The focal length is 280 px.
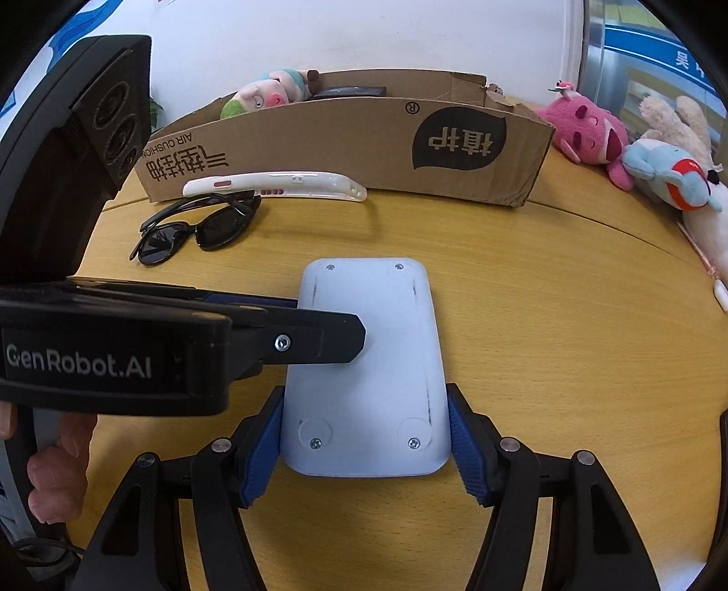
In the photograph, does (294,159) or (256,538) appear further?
(294,159)

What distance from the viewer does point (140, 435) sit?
11.0 cm

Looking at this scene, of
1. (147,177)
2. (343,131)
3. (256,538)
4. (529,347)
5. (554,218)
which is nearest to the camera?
(256,538)

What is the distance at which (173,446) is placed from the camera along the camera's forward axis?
10.8 centimetres

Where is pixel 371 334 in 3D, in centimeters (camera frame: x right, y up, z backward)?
(0.3, -0.8, -11.5)

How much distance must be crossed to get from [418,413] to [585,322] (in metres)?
0.13

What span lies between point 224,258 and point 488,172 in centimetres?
20.8

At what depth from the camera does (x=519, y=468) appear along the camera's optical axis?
61 millimetres

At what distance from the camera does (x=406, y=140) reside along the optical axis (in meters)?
0.17

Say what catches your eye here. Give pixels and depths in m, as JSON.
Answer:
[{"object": "white phone case", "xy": [273, 184], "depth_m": 0.156}, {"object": "black case", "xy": [351, 92], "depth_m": 0.322}, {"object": "cardboard box", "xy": [346, 141], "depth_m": 0.180}, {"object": "plush pig", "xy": [264, 93], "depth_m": 0.294}]

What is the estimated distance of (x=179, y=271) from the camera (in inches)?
7.26

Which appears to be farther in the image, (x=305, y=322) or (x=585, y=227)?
(x=585, y=227)

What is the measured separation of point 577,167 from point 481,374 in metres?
0.38

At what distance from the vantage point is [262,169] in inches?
8.37

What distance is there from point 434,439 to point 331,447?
0.04 metres

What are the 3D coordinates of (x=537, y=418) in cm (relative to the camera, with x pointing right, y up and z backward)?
(8.3, -5.0, -10.8)

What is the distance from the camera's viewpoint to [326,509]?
94mm

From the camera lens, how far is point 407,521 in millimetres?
89
